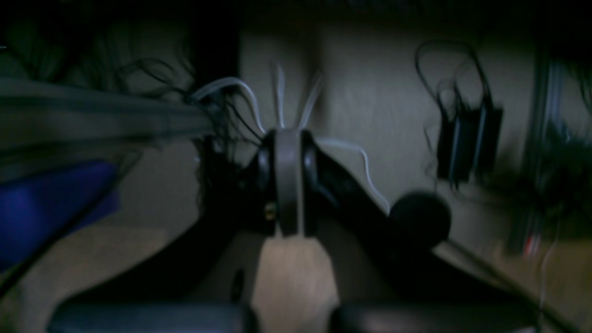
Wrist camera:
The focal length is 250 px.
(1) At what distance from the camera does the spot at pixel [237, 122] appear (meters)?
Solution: 0.601 m
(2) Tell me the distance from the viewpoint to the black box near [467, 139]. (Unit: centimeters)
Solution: 65.9 cm
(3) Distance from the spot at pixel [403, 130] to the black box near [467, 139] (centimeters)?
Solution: 18.0 cm
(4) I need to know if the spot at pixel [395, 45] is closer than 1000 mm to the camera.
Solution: yes
